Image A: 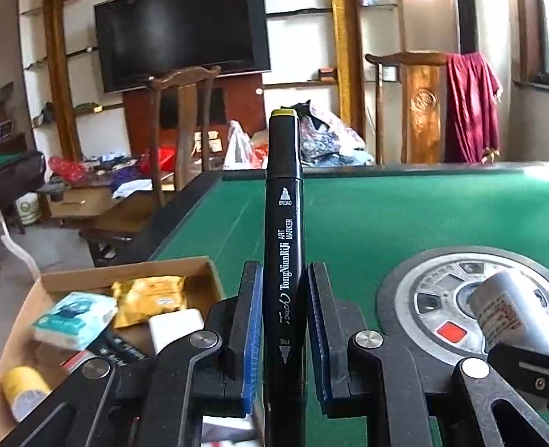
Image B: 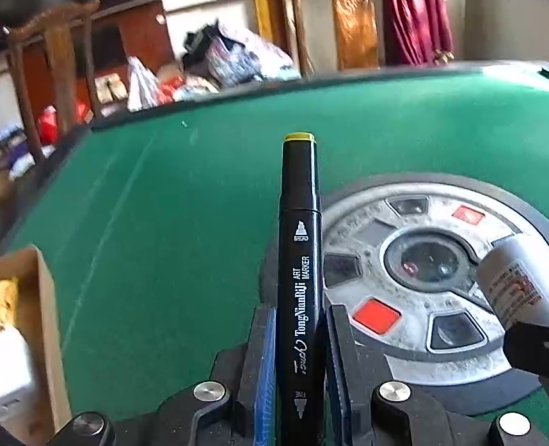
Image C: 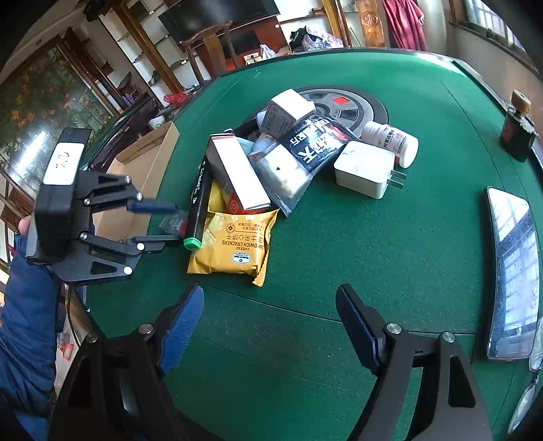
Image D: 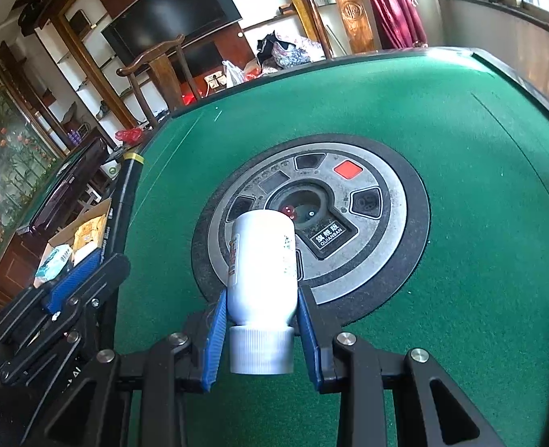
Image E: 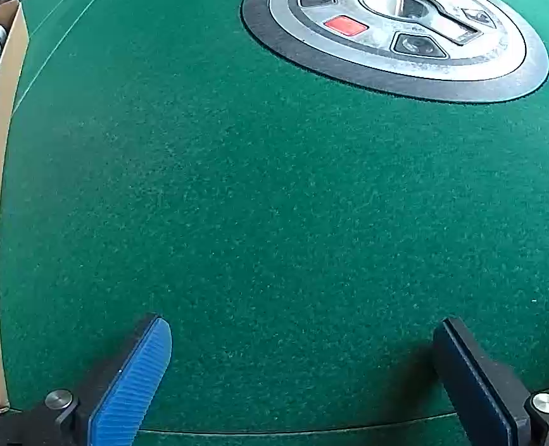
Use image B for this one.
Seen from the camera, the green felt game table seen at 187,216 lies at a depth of 1 foot.
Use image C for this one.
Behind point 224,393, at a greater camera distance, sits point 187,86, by 7 feet.
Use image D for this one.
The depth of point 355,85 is 1 foot.
